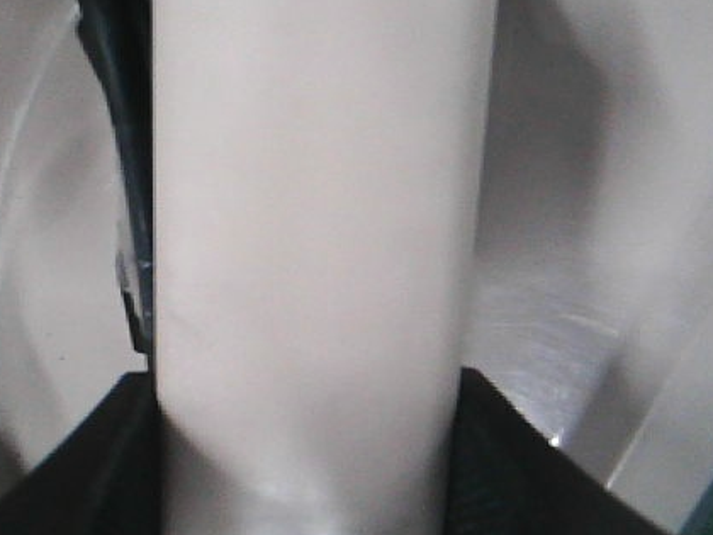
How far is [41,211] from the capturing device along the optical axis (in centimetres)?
20.0

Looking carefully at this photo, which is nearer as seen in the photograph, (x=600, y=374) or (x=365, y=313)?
(x=365, y=313)

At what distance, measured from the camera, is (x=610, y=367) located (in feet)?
0.55

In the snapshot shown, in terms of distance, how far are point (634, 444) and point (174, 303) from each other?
0.10 meters

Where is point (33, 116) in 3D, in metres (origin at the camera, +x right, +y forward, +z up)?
(-0.076, 0.194, 0.036)

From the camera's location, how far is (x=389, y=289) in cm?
10.0

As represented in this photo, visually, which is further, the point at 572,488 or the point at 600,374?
the point at 600,374

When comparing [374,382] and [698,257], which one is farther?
[698,257]

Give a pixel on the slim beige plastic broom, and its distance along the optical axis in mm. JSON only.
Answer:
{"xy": [318, 182], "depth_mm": 96}

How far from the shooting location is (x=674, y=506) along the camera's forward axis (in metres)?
0.17

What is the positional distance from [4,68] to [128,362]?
0.248ft

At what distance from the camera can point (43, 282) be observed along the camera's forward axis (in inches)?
8.08

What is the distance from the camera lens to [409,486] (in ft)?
0.29

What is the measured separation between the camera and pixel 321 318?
0.324 feet

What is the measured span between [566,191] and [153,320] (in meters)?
0.08

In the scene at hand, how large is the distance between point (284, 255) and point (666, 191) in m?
0.09

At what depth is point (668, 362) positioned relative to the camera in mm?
165

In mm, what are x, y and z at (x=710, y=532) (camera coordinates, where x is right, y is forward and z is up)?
(70, 178, -53)
